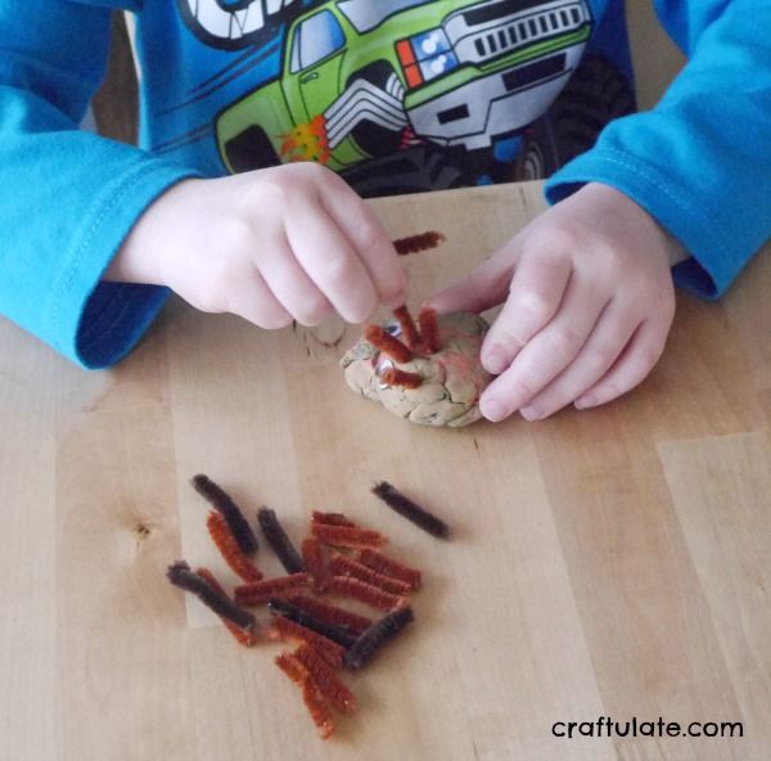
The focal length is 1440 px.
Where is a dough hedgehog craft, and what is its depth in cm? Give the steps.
Position in the image: (422, 367)
Opposite edges: (341, 360), (491, 376)
Apparent span = √((491 − 341)² + (376 − 360)²) = 151 px
Real span ≈ 5.7 cm
Depth = focal length × real span / apparent span = 1440 × 5.7 / 151 = 54.4 cm
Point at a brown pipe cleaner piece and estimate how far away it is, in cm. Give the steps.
Position in the image: (210, 595)
Opposite edges: (168, 567), (255, 627)
Apparent span = √((255 − 168)² + (627 − 567)²) = 106 px
Real span ≈ 3.7 cm
Depth = focal length × real span / apparent span = 1440 × 3.7 / 106 = 50.3 cm
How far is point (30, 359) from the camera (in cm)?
57.3
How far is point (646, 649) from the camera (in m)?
0.496
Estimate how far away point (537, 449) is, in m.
0.546
